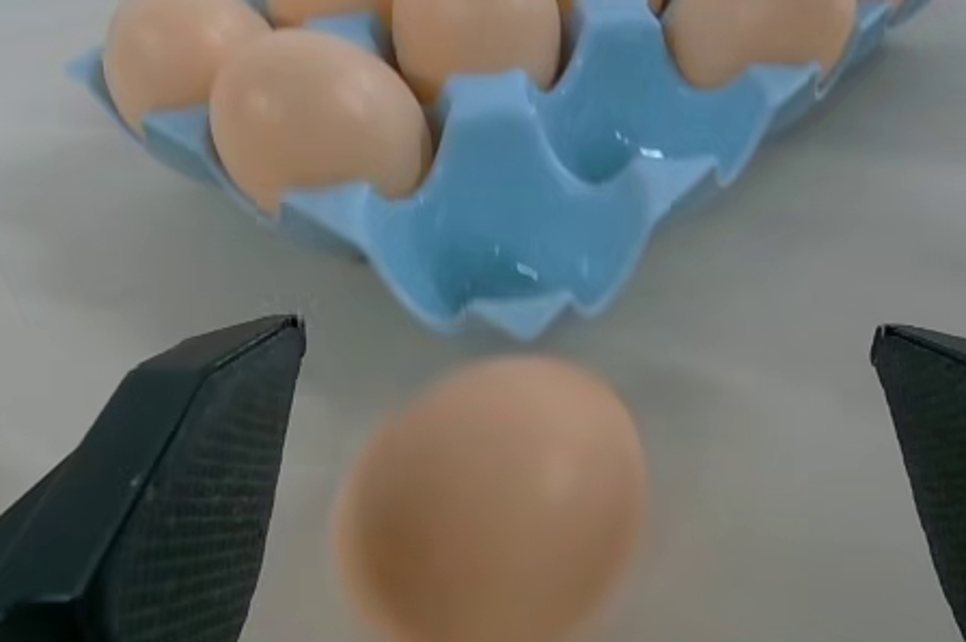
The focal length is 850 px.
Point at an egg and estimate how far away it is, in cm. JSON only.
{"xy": [486, 520], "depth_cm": 10.1}
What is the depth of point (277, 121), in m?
0.156
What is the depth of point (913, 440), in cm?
9.5
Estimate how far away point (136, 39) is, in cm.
17.9
